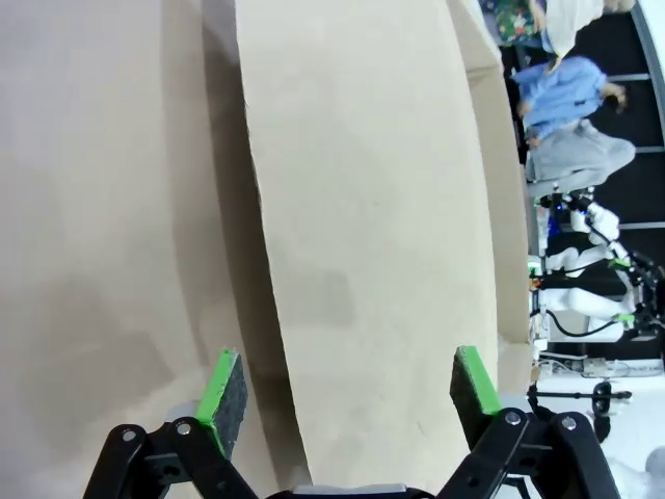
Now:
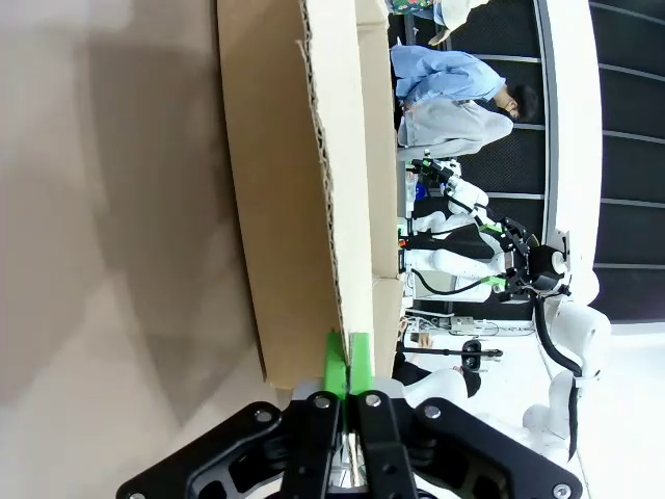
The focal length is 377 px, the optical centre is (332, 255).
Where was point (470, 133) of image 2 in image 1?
[594, 163]
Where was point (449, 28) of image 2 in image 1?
[559, 55]
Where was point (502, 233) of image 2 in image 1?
[630, 267]
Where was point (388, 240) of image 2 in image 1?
[520, 280]
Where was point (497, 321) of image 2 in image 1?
[628, 361]
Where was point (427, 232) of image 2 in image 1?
[561, 270]
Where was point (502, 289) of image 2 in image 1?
[631, 326]
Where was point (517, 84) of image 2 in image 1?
[632, 105]
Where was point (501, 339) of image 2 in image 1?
[631, 380]
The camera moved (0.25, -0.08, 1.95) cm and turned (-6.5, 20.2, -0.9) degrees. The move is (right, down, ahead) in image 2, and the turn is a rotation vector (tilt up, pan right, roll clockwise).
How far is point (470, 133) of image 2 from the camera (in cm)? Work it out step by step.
Match in image 1: (594, 163)
Lens distortion: too large to triangulate
Estimated depth ≈ 262.5 cm
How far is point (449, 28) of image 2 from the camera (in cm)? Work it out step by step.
Match in image 1: (559, 55)
Lens distortion: too large to triangulate
Estimated depth ≈ 178.8 cm
